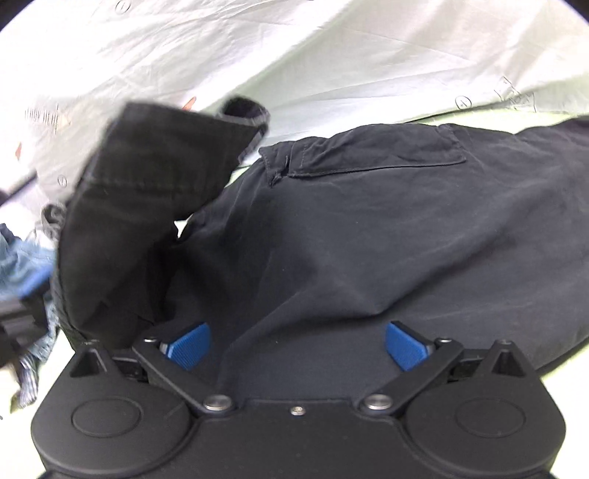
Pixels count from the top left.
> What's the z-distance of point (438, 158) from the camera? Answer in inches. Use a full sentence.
In this image, the depth of point (438, 158) is roughly 8.6 inches.
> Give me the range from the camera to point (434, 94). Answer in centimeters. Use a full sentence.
Point (434, 94) lies at roughly 33.7 centimeters from the camera.
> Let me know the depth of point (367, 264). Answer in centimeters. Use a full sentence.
The camera sees point (367, 264) at a depth of 18.5 centimeters.
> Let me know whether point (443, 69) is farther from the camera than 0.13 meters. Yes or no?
yes
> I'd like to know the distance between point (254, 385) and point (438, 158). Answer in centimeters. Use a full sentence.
Point (254, 385) and point (438, 158) sit about 23.9 centimeters from each other.
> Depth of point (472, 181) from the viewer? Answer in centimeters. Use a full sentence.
Point (472, 181) sits 20.7 centimeters from the camera.
